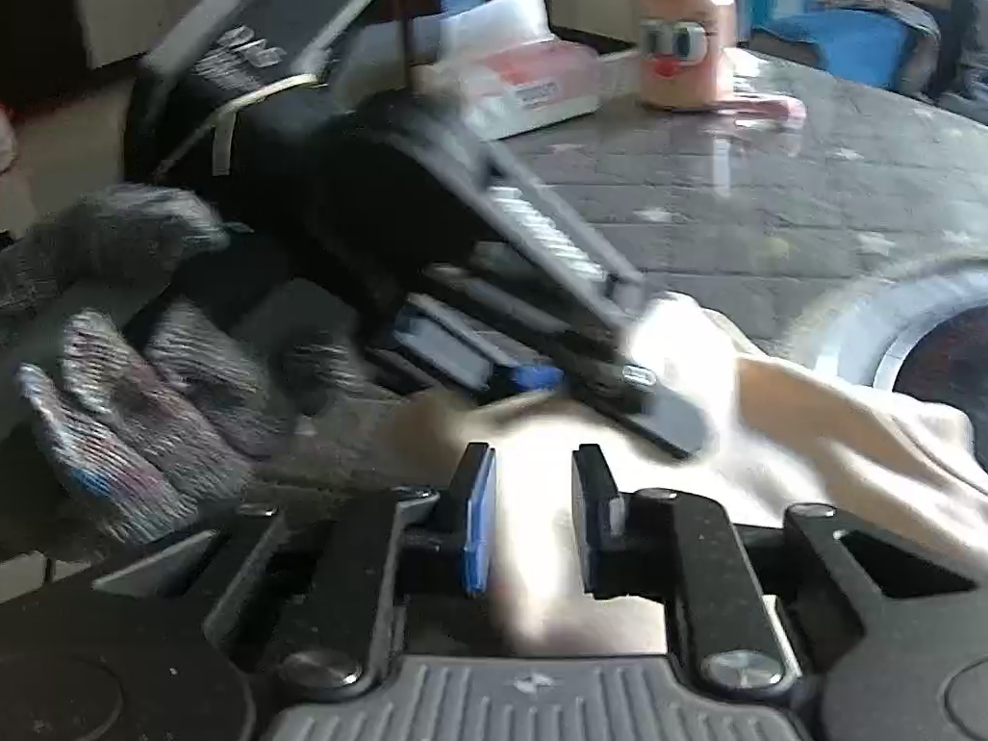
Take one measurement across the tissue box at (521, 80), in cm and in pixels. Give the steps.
True size ≈ 11.3 cm
Edge pixels: (464, 12), (557, 122)
Size in the image = √((557 − 464)² + (122 − 12)²) = 144 px
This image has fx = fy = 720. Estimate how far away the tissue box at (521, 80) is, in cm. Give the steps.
Distance from the camera = focal length × true size ÷ size in the image = 720 × 11.3 ÷ 144 = 56.5 cm
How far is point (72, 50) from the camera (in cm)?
382.9
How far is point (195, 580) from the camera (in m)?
0.07
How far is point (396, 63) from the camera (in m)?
3.35
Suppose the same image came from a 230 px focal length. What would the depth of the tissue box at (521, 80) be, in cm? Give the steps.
Distance from the camera = focal length × true size ÷ size in the image = 230 × 11.3 ÷ 144 = 18.0 cm
